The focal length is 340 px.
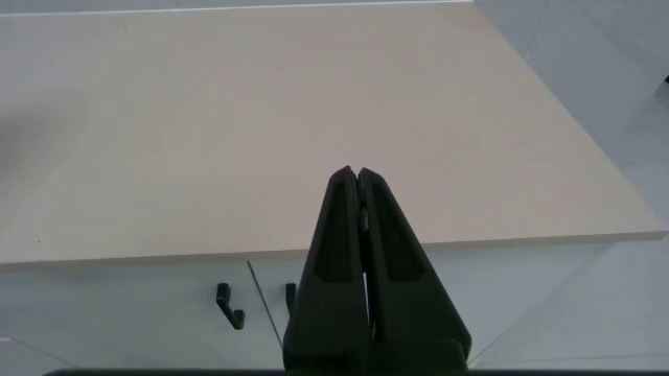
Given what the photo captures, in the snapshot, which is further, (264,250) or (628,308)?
(628,308)

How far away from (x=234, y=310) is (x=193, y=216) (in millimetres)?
167

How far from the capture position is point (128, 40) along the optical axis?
1.989 ft

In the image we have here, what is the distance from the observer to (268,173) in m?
0.395

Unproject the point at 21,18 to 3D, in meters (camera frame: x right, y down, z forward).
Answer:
(-0.598, -0.328, 0.658)

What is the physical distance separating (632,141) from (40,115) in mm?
1893

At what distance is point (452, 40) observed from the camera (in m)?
0.604

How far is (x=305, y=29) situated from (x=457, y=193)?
43.5cm

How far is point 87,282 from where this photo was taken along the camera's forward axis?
14.61 inches

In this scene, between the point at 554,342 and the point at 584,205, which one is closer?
the point at 584,205

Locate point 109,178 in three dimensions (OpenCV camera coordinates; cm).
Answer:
(-25.5, -1.1, 39.0)

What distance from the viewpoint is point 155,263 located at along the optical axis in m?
0.329

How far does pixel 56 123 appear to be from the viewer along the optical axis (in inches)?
17.89

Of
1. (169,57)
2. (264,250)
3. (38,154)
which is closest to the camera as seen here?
(264,250)

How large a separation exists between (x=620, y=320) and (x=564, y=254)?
937mm

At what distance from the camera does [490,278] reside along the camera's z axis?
0.410 meters

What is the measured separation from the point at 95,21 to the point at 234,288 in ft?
2.011

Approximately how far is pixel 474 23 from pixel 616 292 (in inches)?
38.63

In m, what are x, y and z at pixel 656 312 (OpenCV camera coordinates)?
(0.980, 0.377, 1.020)

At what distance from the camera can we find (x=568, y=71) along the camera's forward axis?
93.8 centimetres

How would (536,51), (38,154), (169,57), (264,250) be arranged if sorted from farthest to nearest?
(536,51), (169,57), (38,154), (264,250)

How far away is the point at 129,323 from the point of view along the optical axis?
47.5 centimetres

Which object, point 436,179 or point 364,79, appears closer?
point 436,179
